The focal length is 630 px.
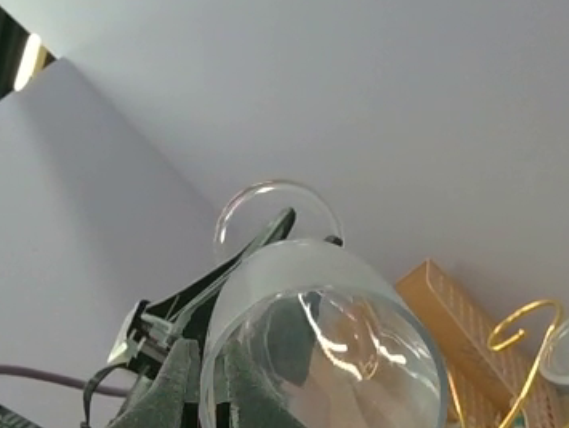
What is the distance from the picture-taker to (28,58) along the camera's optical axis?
10.646ft

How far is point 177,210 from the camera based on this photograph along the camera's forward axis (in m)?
1.098

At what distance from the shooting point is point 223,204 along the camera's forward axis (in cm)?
111.3

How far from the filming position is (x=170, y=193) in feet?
3.626

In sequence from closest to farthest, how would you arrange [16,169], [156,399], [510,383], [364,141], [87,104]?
[156,399], [510,383], [364,141], [16,169], [87,104]

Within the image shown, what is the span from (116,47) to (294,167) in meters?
0.347

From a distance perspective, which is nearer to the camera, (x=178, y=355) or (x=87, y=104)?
(x=178, y=355)

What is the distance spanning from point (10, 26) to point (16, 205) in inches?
100.59

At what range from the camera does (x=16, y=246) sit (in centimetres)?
93.4

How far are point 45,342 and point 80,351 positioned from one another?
55 mm

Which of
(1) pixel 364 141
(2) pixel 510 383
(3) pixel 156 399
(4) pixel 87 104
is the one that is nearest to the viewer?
(3) pixel 156 399

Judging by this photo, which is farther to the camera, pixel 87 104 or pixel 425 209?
pixel 87 104

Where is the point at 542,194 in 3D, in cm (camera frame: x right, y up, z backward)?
(30.5, 2.0, -79.3)

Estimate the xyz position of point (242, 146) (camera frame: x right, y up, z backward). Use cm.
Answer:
(-6.8, 10.4, -100.7)

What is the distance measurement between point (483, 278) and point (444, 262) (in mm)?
57

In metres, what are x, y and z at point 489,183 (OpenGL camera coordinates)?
(0.252, 0.035, -0.820)

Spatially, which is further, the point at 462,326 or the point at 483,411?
the point at 483,411

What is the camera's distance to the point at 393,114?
835 mm

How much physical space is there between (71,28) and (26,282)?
1.412ft

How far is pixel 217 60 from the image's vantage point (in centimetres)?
92.6

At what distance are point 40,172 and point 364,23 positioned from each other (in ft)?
1.831

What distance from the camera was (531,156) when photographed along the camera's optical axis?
2.537 feet

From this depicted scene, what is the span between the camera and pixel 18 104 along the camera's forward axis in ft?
3.378
